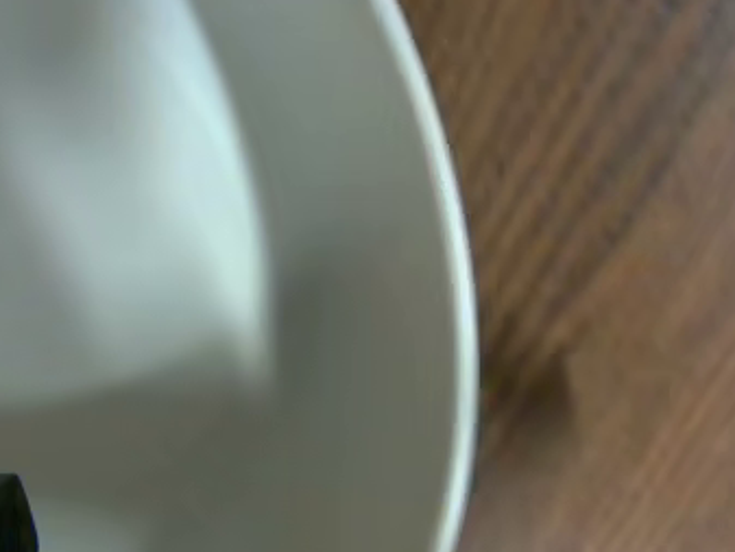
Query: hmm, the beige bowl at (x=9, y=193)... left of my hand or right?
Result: left
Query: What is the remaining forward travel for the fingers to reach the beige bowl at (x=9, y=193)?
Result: about 2.3 in
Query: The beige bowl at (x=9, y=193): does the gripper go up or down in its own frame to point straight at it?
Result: up
